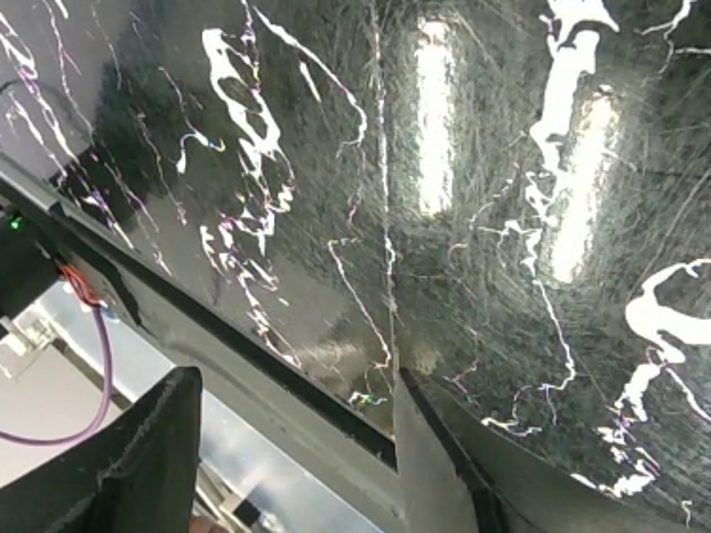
The surface at 214,273 and the surface at 286,186 are 13 cm apart.
Measured point to point, the surface at 299,280 and the surface at 70,386 are 244 cm apart.
Relative to the camera, the surface at 314,530 sits at a depth of 69 cm.
Looking through the camera, the surface at 70,386 is about 248 cm away.
